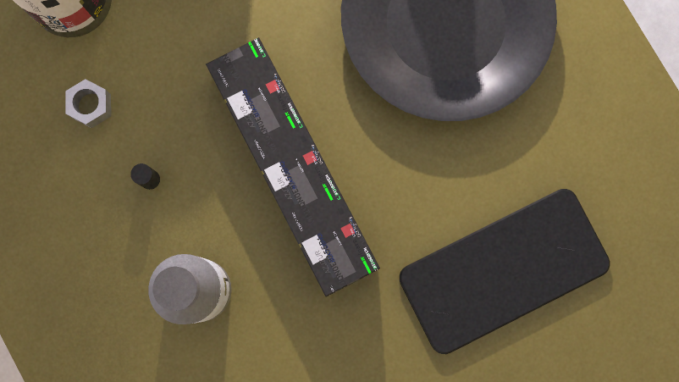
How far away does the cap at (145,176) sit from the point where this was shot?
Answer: Approximately 68.2cm
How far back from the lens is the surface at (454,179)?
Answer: Approximately 71.4cm
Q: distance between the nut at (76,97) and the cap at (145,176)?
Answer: Approximately 9.4cm
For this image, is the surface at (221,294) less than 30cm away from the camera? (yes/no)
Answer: No
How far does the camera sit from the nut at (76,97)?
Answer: Approximately 71.2cm
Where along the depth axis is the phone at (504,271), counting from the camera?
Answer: Approximately 69.7cm
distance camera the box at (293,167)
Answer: Approximately 67.7cm
